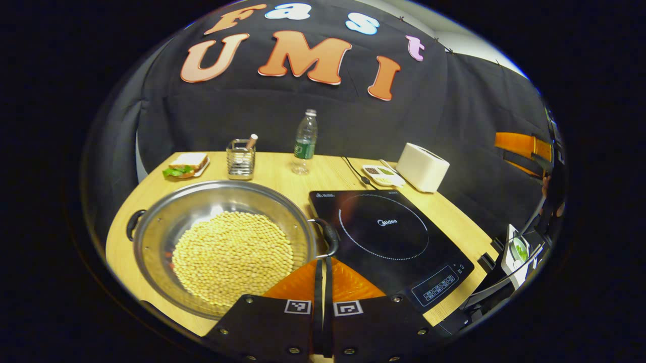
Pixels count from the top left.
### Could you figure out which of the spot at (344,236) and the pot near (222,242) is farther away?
The spot at (344,236).

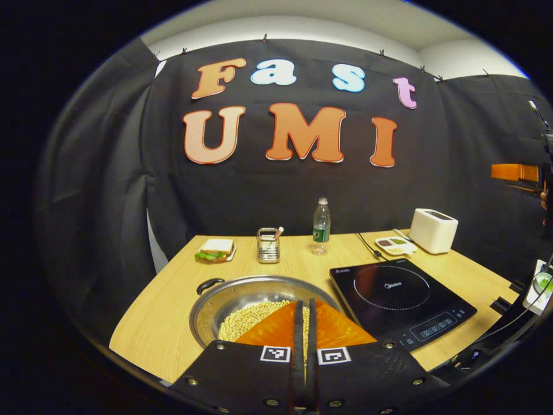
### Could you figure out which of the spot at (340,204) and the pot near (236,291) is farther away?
The spot at (340,204).

